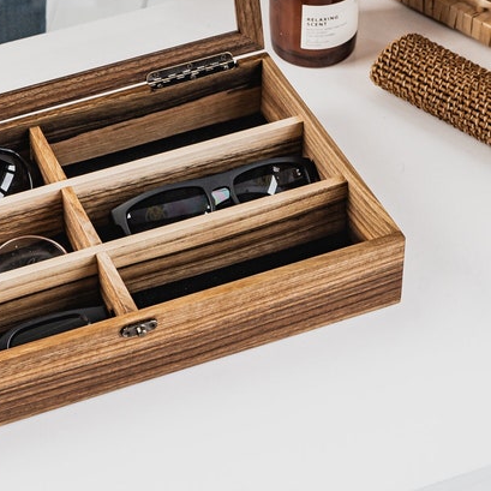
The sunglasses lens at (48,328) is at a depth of 111.9 centimetres.
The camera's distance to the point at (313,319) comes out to 114.4 centimetres.
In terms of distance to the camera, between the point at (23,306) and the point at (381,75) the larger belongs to the point at (381,75).
